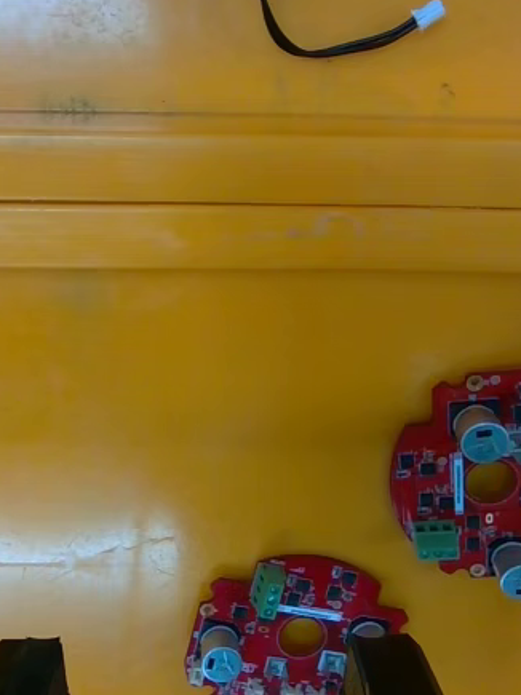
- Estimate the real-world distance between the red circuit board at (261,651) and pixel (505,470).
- Straight line: 4.9 inches.
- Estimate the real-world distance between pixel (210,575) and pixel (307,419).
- Straight line: 3.2 inches.
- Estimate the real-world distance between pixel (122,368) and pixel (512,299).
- Straight line: 5.6 inches.
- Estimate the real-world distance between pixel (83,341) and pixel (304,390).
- Straight line: 3.3 inches.
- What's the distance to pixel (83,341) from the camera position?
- That's 8.7 inches.
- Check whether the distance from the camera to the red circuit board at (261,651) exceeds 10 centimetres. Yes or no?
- Yes
